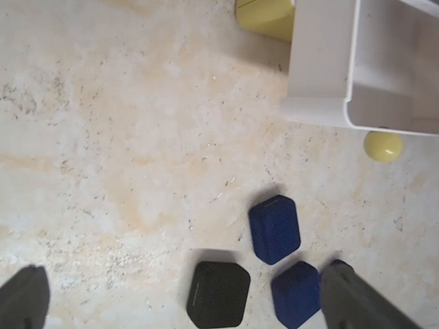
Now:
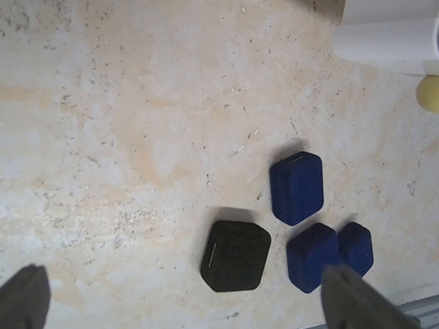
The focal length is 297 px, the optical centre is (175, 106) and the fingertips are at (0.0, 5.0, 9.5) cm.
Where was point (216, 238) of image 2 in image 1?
[199, 278]
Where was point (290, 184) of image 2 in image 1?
[265, 226]
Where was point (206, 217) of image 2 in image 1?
[190, 259]
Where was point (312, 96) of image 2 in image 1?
[285, 144]
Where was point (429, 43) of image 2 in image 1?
[342, 116]
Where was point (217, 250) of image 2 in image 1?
[199, 290]
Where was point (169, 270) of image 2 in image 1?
[158, 309]
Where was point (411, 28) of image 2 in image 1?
[329, 103]
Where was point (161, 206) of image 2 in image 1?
[148, 250]
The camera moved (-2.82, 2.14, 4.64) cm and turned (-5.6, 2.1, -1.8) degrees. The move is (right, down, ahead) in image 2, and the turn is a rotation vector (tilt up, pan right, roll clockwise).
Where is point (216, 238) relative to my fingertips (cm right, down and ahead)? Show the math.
Match in image 1: (199, 278)
Lens distortion: small
Without the rotation = (199, 278) rotated by (5.6, -2.1, 1.8) degrees = (182, 241)
Shift in x = 182 - 216 = -34 px
Pixels from centre = 182 - 175 = 7 px
Depth = (focal length * move right - pixels from centre * move ahead) / shift = (297 * (-2.82) - 7 * 4.64) / (-34) = (-837.54 - 32.48) / (-34) = -870.02 / (-34) = 25.6 cm
Right of the camera: about 3.5 cm
Down from the camera: about 10.6 cm
Offset = (right, down, depth) - fingertips = (3.5, 10.6, 25.6) - (0.0, 5.0, 9.5) = (3.5, 5.6, 16.1) cm
Would the fingertips close on that exact spot? no
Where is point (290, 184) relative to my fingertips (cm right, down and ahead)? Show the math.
Match in image 1: (265, 226)
Lens distortion: small
Without the rotation = (265, 226) rotated by (5.6, -2.1, 1.8) degrees = (247, 195)
Shift in x = 247 - 290 = -43 px
Pixels from centre = 247 - 175 = 72 px
Depth = (focal length * move right - pixels from centre * move ahead) / shift = (297 * (-2.82) - 72 * 4.64) / (-43) = (-837.54 - 334.08) / (-43) = -1171.62 / (-43) = 27.2 cm
Right of the camera: about 10.5 cm
Down from the camera: about 6.6 cm
Offset = (right, down, depth) - fingertips = (10.5, 6.6, 27.2) - (0.0, 5.0, 9.5) = (10.5, 1.6, 17.7) cm
Would the fingertips close on that exact spot? no
